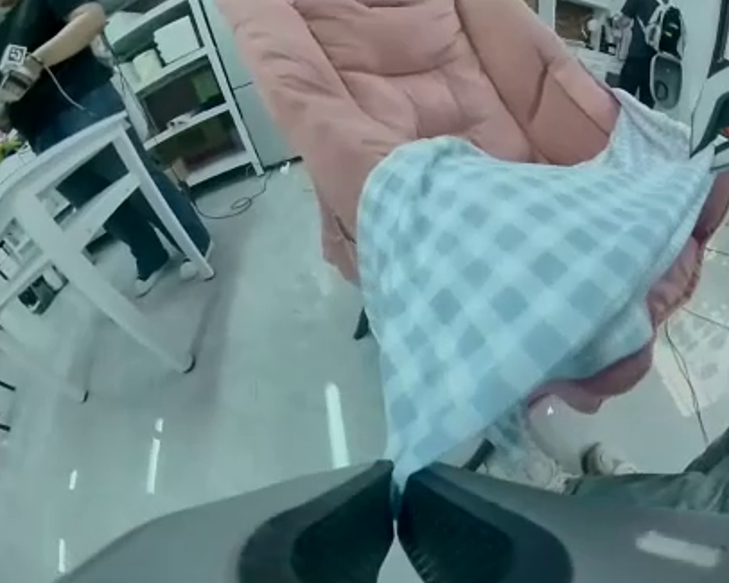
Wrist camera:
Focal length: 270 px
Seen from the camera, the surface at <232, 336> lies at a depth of 932 millimetres.
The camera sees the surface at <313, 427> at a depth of 648 millimetres.
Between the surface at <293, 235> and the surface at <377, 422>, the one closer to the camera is the surface at <377, 422>.
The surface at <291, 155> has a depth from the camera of 2039 millimetres.
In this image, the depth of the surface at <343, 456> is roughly 581 millimetres.
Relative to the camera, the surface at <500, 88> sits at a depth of 479 millimetres.
